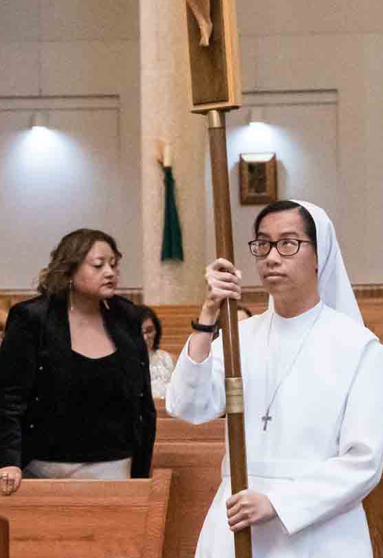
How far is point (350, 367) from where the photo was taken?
3839mm

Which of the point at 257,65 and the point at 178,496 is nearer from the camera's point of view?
the point at 178,496

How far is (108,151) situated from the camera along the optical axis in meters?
19.7

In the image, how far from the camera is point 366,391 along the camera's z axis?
12.6ft

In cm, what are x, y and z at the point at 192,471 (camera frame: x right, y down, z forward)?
(0, 69, 651)

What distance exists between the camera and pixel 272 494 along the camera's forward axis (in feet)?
12.2

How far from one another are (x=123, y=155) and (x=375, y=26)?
304 cm

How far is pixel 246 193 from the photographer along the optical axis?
1938 cm

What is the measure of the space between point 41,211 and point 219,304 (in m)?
16.2

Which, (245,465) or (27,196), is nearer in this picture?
(245,465)

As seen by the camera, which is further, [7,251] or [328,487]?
[7,251]

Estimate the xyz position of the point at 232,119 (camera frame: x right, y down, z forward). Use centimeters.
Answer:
(44, -170, 1944)

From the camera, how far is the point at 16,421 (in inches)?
222

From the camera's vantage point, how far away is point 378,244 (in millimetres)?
19344

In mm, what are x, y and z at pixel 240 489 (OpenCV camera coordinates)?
(100, 432, 3706)

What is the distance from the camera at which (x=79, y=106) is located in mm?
19807

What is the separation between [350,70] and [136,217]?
278 cm

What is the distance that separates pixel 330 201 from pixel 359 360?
15.8 meters

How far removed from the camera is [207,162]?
1886 cm

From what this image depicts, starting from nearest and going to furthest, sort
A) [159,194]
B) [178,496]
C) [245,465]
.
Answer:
[245,465] < [178,496] < [159,194]

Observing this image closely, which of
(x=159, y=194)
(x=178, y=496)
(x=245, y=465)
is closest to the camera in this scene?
(x=245, y=465)

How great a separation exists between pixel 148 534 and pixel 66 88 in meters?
14.6

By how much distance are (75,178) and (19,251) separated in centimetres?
101
